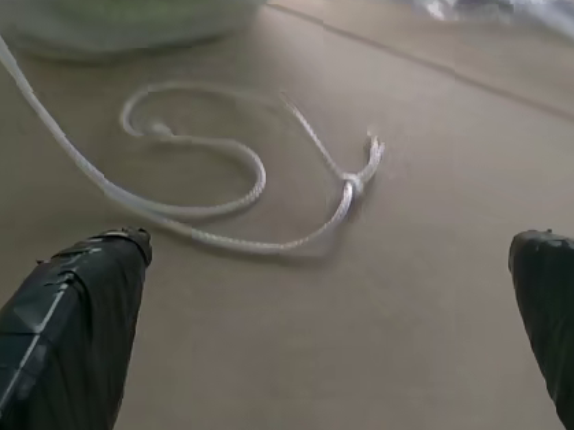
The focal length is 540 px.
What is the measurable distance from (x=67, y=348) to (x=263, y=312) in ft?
0.315

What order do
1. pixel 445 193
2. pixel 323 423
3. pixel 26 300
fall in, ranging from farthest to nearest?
pixel 445 193
pixel 323 423
pixel 26 300

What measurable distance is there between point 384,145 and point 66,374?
0.179 m

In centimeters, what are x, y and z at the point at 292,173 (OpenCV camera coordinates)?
(0.2, -1.6, 21.0)

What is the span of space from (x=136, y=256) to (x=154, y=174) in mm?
115

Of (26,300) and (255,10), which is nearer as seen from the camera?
(26,300)

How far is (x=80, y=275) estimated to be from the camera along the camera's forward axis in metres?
0.073

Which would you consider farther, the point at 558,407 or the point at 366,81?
the point at 366,81

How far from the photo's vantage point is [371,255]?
0.592 ft

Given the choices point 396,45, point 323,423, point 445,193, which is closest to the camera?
point 323,423

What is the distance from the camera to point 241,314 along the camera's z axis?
15.7 centimetres

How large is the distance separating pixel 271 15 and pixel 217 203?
0.152 meters

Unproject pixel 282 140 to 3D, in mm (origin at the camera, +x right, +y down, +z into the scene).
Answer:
(-2, -31, 224)

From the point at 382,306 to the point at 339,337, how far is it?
0.019 m

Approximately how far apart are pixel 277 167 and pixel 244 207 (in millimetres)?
26

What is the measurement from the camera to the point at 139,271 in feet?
0.309

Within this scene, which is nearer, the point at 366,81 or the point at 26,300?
the point at 26,300

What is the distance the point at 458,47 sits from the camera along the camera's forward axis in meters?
0.284

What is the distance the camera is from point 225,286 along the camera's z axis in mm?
165

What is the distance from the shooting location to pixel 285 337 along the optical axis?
153mm

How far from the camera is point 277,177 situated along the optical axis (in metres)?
0.208

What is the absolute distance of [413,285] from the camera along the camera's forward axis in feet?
0.563

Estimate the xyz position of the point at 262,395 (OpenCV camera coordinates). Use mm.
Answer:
(-6, 46, 138)
